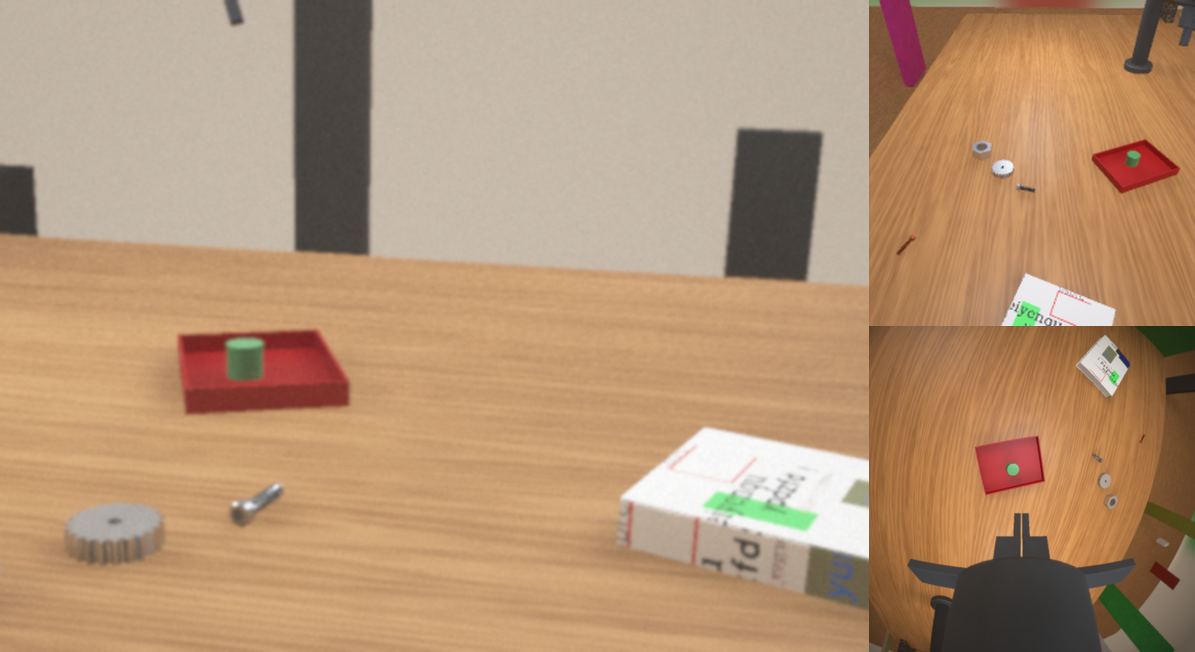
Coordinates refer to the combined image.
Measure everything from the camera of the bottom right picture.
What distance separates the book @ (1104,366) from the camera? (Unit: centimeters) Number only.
33.1
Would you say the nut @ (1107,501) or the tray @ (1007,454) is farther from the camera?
nut
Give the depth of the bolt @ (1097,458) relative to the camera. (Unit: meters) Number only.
0.407
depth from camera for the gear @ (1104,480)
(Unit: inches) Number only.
16.9
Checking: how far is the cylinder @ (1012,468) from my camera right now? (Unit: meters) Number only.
0.332
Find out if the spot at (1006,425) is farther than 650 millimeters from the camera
no
